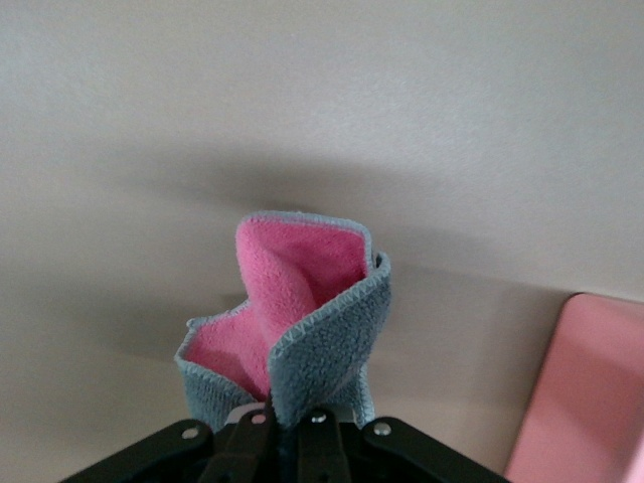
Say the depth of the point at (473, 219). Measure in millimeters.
254
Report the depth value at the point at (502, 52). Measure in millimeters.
231
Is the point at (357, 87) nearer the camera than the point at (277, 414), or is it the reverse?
point at (277, 414)
